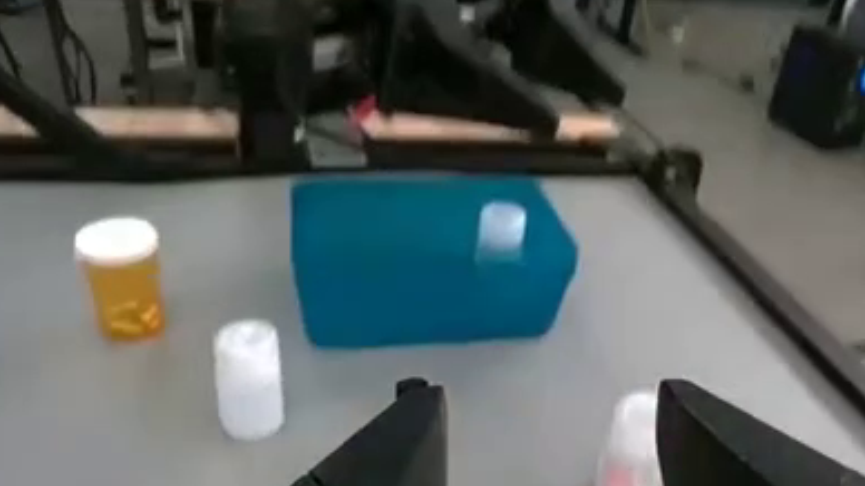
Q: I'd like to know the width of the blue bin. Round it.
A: 18 cm
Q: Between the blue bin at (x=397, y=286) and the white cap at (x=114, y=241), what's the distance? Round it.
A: 18 cm
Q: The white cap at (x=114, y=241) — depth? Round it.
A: 46 cm
